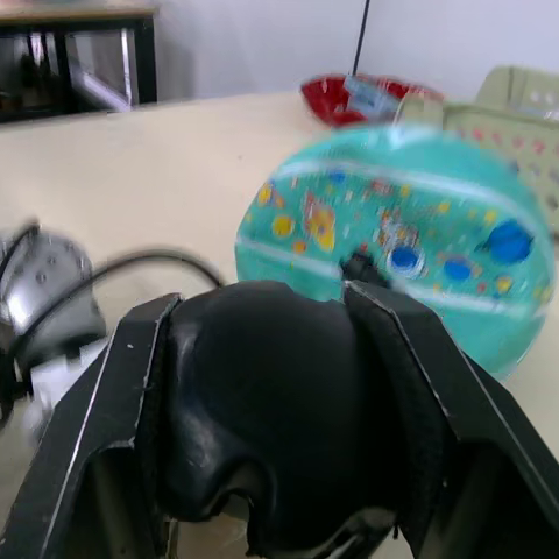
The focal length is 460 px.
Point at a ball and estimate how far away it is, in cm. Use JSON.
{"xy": [405, 233], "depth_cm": 23.7}
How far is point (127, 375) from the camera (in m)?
0.065
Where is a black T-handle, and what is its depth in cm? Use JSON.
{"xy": [275, 408], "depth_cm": 6.6}
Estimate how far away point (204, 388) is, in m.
0.067
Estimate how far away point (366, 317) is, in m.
0.081
